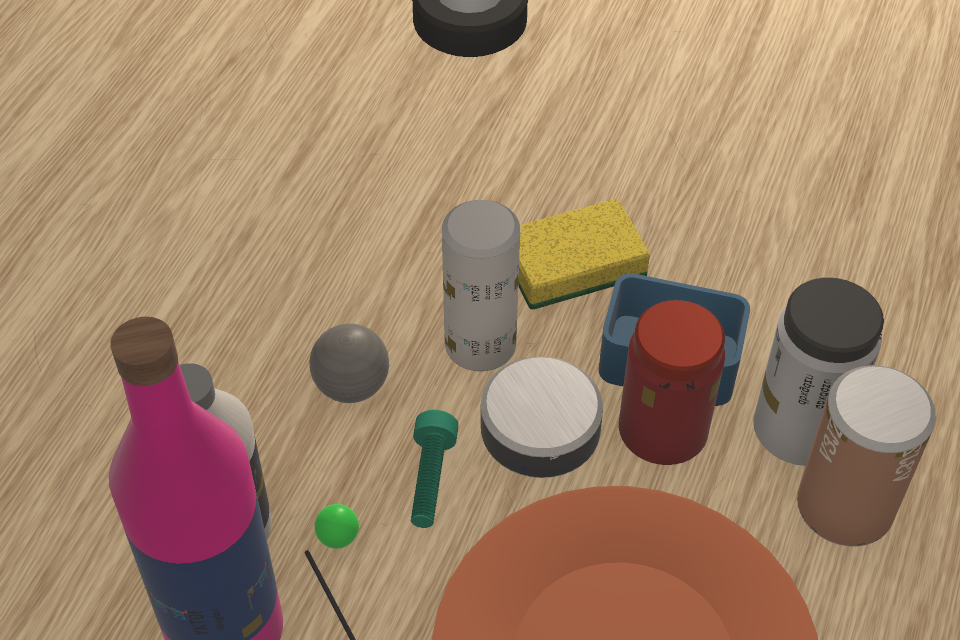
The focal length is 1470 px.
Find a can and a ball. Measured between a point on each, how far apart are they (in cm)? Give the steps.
Can: pixel (541, 416), depth ≈ 101.0 cm
Ball: pixel (336, 526), depth ≈ 96.4 cm
Difference across the image ≈ 15.3 cm
Depth difference = 101.0 − 96.4 = 4.6 cm
Total distance = √(difference across the image² + depth difference²) = √(15.3² + 4.6²) = 16.0 cm
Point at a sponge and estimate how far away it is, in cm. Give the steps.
Pixel: (578, 253)
Edge pixels: (567, 212), (590, 292)
Apparent size = √((590 − 567)² + (292 − 212)²) = 83 px
Physical size ≈ 6.7 cm
Distance from the camera = focal length × physical size ÷ apparent size = 1470 × 6.7 ÷ 83 = 118.7 cm
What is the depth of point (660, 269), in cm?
113.9
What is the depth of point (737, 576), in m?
0.959
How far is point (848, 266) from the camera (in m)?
1.141
